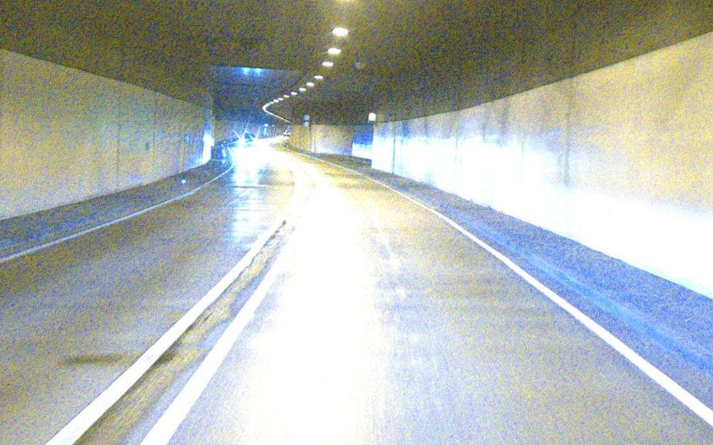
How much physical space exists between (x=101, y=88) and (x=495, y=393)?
1994 centimetres

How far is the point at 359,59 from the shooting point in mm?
44445

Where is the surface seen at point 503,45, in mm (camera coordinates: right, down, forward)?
(3600, -4117, 25370)

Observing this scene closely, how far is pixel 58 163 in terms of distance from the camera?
70.0 feet

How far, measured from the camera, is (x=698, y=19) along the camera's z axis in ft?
37.1

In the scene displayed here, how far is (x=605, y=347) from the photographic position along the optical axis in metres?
8.22

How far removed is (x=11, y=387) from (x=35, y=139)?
43.6 ft

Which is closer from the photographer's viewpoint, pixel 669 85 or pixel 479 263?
pixel 669 85

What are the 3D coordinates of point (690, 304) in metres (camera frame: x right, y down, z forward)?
(3.03, 0.72, 9.46)

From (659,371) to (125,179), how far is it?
2257 centimetres

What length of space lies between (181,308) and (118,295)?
1185mm

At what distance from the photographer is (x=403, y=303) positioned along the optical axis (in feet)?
34.4

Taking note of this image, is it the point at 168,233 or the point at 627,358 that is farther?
the point at 168,233

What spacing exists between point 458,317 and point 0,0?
437 inches

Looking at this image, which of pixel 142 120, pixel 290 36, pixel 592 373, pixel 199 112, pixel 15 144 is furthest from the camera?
pixel 199 112

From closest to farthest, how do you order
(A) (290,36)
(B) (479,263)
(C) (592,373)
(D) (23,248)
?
(C) (592,373) < (B) (479,263) < (D) (23,248) < (A) (290,36)

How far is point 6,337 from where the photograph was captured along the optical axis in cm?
878

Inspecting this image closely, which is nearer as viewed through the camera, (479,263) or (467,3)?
(479,263)

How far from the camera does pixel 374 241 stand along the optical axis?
669 inches

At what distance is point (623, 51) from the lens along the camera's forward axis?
14.5 meters

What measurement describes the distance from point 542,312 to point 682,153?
3184 mm

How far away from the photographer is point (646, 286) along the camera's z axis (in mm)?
10706

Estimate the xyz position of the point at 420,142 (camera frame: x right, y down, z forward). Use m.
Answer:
(2.69, -3.20, 44.07)
